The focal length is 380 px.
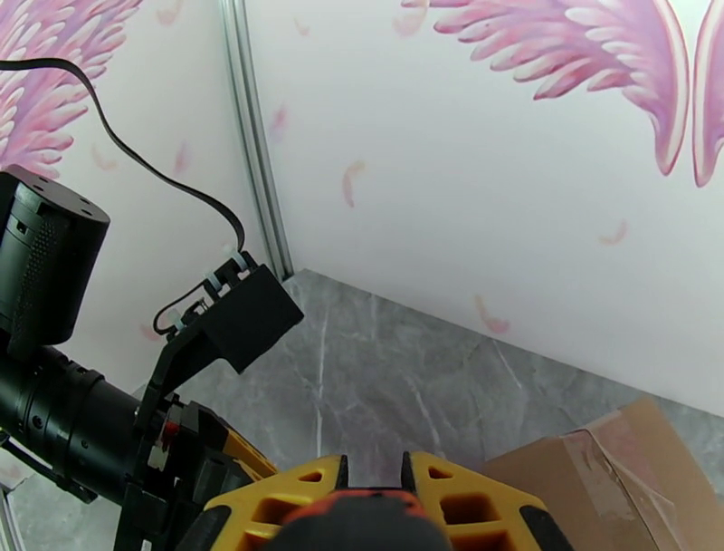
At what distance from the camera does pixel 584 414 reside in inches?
14.37

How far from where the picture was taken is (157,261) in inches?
20.54

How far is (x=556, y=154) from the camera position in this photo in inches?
13.16

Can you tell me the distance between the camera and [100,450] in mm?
113

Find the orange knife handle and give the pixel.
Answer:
(371, 524)

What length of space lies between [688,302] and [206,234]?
680 mm

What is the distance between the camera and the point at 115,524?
275 millimetres

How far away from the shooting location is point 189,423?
0.474 feet

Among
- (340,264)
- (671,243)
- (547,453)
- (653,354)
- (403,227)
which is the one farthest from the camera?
(340,264)

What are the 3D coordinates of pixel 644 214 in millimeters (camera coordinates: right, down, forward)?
(269, -61, 297)

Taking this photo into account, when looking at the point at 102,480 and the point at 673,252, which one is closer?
the point at 102,480

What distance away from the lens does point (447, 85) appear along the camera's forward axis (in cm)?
37.0

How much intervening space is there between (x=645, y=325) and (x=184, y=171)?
659 millimetres

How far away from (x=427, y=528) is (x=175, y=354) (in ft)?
0.43

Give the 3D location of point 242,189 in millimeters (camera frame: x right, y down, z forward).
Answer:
(-219, -146, 611)

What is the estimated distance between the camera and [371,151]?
478 millimetres

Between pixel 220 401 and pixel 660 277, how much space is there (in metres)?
0.54

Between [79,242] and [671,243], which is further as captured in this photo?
[671,243]
